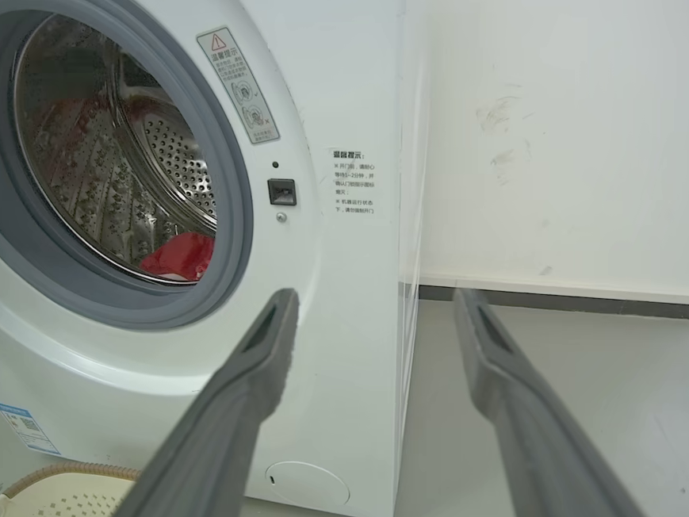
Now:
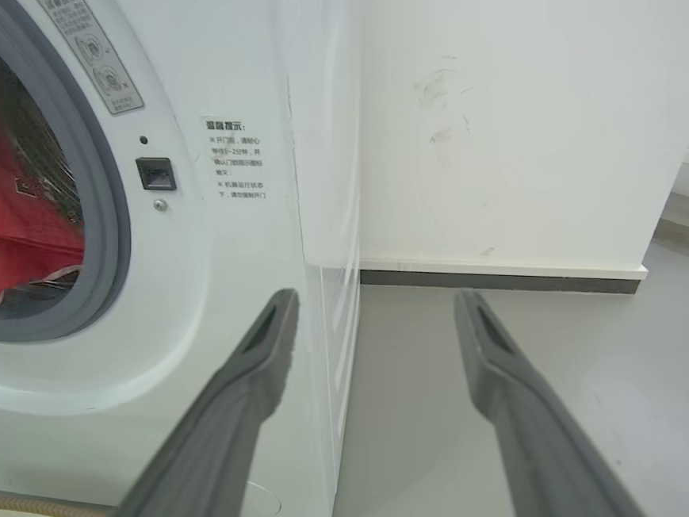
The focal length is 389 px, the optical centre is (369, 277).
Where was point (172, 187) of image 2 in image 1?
[293, 203]
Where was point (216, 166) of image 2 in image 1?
[337, 187]
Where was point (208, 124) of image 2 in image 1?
[335, 153]
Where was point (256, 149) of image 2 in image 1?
[371, 173]
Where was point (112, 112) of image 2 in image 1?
[252, 142]
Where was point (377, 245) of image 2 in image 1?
[438, 261]
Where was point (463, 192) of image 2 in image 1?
[522, 212]
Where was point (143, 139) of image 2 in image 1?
[275, 164]
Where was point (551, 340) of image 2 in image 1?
[610, 362]
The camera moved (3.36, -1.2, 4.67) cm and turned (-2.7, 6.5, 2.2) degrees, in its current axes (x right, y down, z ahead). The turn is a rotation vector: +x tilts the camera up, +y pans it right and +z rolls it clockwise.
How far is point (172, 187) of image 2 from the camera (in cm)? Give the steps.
Same point in image 1: (293, 203)
Lens distortion: small
Corrected for the turn = (293, 203) rotated by (2.7, -6.5, -2.2) degrees = (242, 185)
Shift in x = 242 - 172 = 70 px
Pixels from centre = 242 - 369 = -127 px
Depth = (focal length × move right - pixels from centre × move ahead) / shift = (389 × 3.36 - (-127) × 4.67) / 70 = (1307.04 - (-593.09)) / 70 = 1900.13 / 70 = 27.1 cm
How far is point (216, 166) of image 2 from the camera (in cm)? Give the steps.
Same point in image 1: (337, 187)
Lens distortion: small
Corrected for the turn = (337, 187) rotated by (2.7, -6.5, -2.2) degrees = (287, 168)
Shift in x = 287 - 216 = 71 px
Pixels from centre = 287 - 369 = -82 px
Depth = (focal length × move right - pixels from centre × move ahead) / shift = (389 × 3.36 - (-82) × 4.67) / 71 = (1307.04 - (-382.94)) / 71 = 1689.98 / 71 = 23.8 cm
